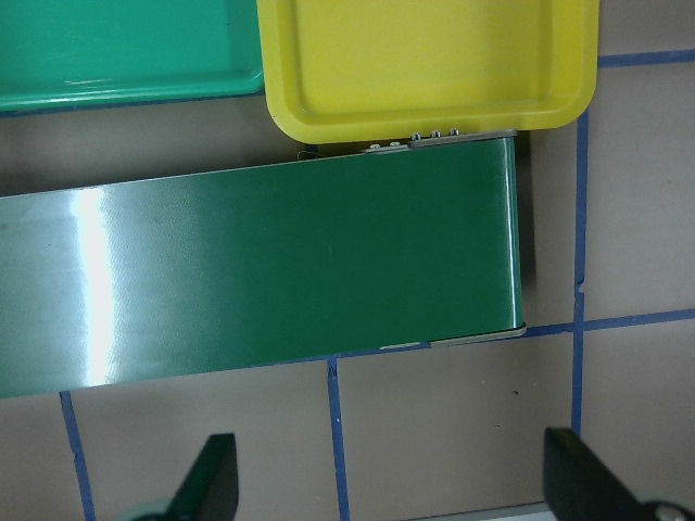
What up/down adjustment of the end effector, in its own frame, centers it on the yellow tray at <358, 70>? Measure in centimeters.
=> Up by 18.6 centimeters
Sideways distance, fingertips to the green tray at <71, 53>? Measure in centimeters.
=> Left by 23.4 centimeters
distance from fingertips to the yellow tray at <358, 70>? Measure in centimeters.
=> Around 33.8 centimeters
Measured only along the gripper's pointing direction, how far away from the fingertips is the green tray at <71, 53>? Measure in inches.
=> Around 10.3 inches
